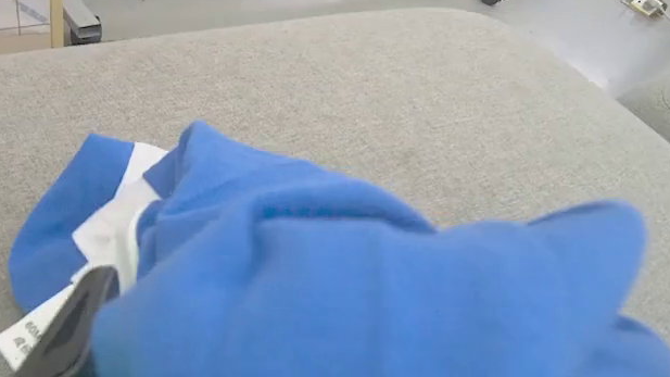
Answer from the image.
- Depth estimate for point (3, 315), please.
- about 16.8 cm
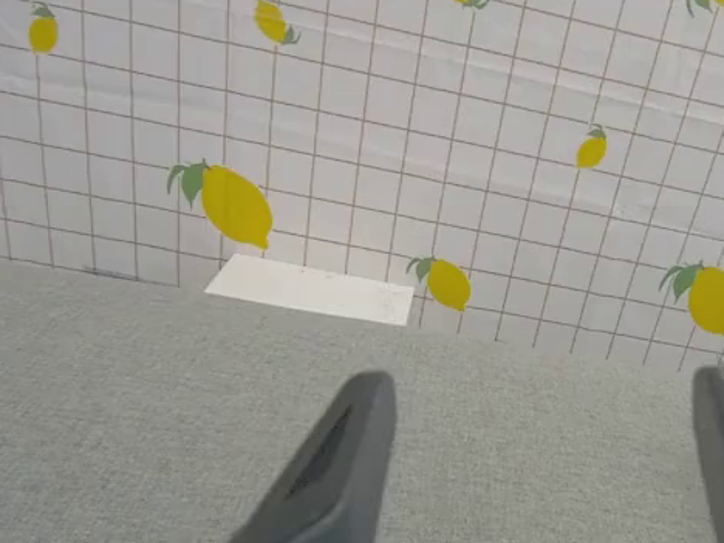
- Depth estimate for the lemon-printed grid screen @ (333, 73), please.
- about 84.4 cm
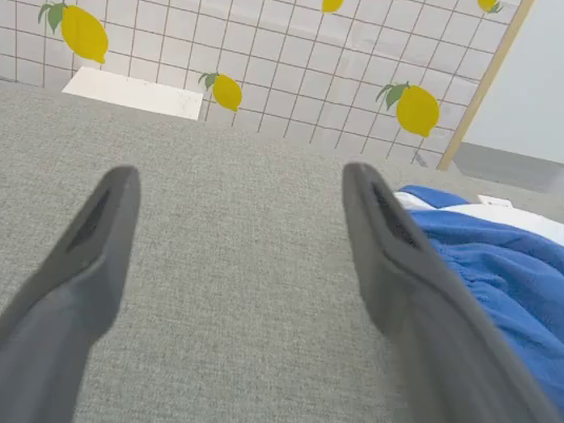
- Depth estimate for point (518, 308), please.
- about 22.5 cm
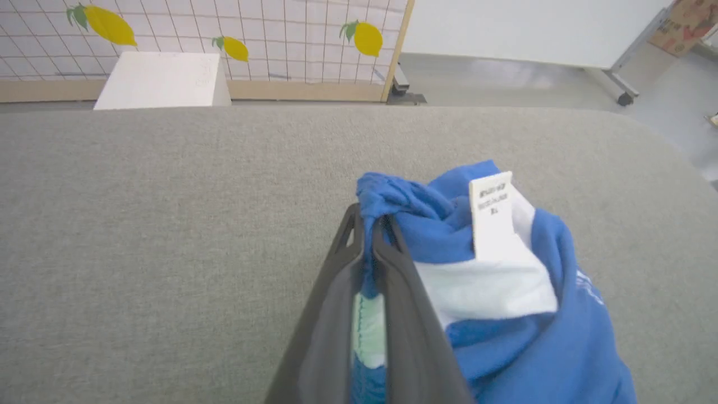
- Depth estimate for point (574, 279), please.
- about 11.6 cm
